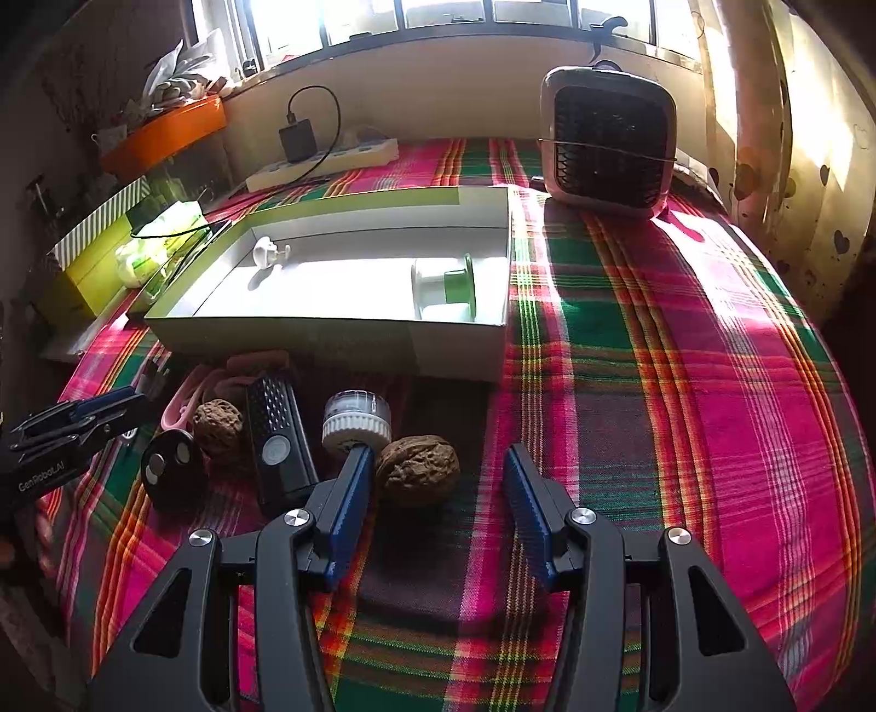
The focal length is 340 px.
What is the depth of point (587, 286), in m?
0.190
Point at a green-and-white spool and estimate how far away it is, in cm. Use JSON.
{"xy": [447, 288], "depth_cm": 16.1}
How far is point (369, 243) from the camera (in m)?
0.243
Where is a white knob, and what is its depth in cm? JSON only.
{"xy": [269, 253], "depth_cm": 23.8}
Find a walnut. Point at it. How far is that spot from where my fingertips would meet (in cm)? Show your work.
Where the fingertips would meet: at (438, 460), depth ≈ 12.9 cm
Walnut: at (419, 470), depth ≈ 10.7 cm
Forward = object depth - fingertip depth = 10.7 - 12.9 = -2.2 cm
Right of the fingertips ≈ -0.6 cm
Down from the fingertips ≈ -0.3 cm
Straight-line distance = √(forward² + right² + down²) = √((-2.2)² + (-0.6)² + (-0.3)²) = 2.3 cm
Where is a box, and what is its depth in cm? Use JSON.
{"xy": [329, 340], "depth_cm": 14.6}
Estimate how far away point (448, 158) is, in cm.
39.6
